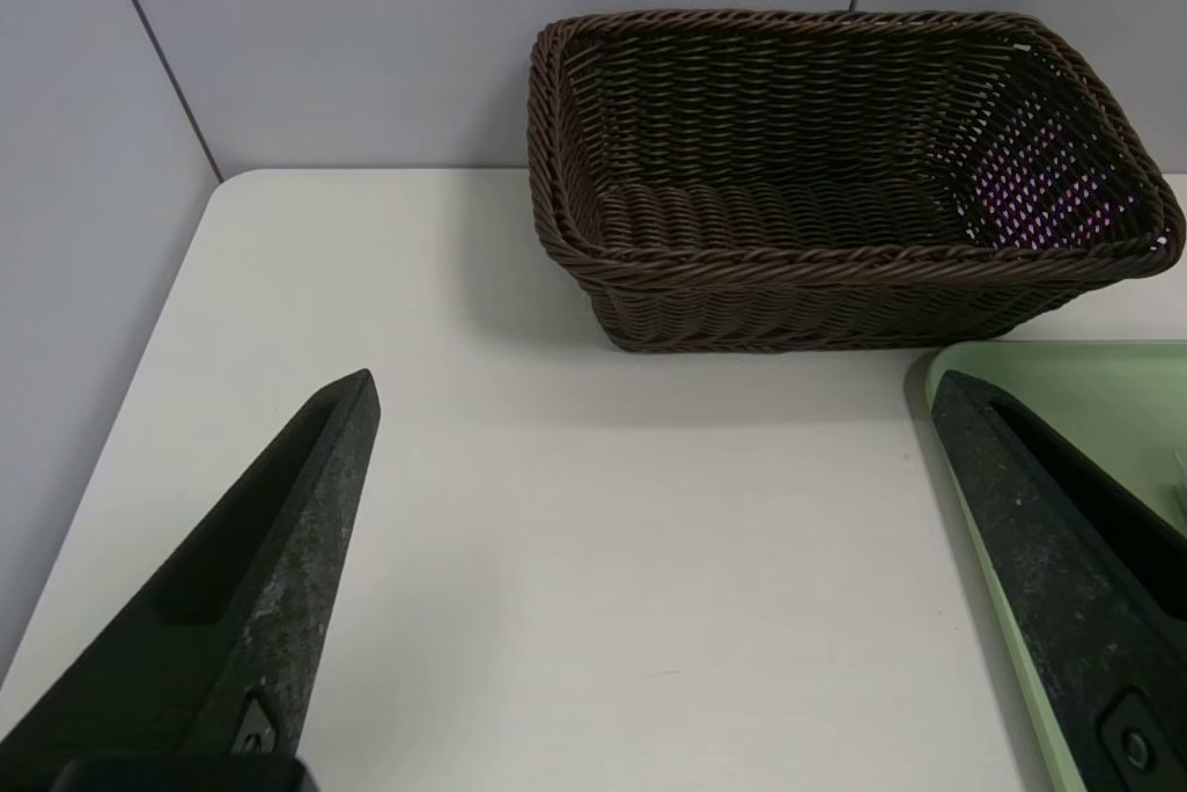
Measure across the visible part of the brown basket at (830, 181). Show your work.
Actual span ≈ 29.7 cm
Edges: (531, 180), (1164, 180)
Span in pixels = 1164 - 531 = 633 px
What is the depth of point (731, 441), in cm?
38.2
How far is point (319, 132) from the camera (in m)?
0.486
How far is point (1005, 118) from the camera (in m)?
0.436
